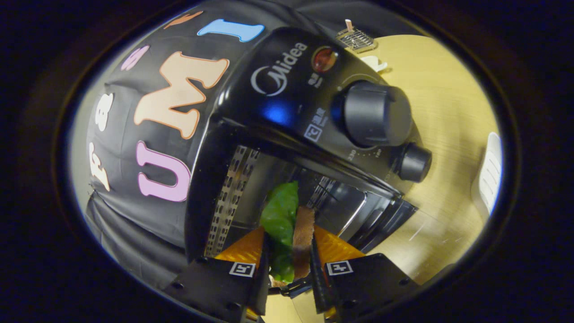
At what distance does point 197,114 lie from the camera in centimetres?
42.7

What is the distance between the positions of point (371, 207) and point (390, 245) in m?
0.070

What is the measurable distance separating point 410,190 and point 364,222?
0.230ft

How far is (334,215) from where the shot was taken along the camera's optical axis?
0.153 metres

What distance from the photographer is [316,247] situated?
0.293 feet

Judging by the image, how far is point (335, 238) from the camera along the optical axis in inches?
3.91

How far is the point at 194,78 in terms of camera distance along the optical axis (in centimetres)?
35.6

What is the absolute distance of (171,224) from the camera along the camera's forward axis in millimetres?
532

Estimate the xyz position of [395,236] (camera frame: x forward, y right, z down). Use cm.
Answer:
(11.9, 12.1, 9.1)

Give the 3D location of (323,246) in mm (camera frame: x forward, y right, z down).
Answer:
(91, 24, 66)

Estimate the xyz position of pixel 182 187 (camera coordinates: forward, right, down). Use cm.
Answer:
(51.1, -47.3, 9.9)

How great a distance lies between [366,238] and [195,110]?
61.2cm

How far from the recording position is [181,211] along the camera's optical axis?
1.780ft

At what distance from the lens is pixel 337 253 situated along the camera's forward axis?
0.262 feet

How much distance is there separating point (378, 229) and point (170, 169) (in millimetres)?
691

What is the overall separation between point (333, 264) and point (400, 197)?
0.105m

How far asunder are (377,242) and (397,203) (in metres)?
0.057

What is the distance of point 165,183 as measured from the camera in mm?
474
